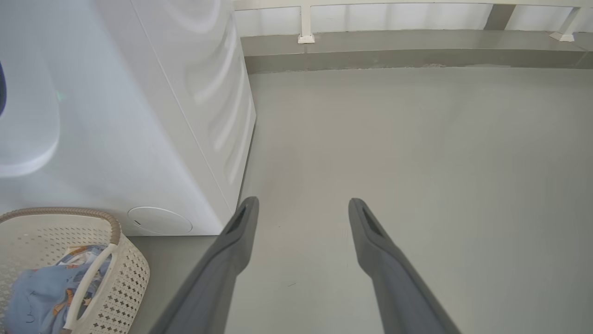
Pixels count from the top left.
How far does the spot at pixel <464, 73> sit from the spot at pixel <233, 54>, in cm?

81.8 cm.

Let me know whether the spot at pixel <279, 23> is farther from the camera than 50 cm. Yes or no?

Yes.

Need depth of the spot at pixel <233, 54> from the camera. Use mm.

467 mm.

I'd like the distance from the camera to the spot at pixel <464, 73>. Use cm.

79.9 cm.

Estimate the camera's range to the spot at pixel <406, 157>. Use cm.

54.2 cm.

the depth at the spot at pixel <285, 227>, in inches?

17.4 in.

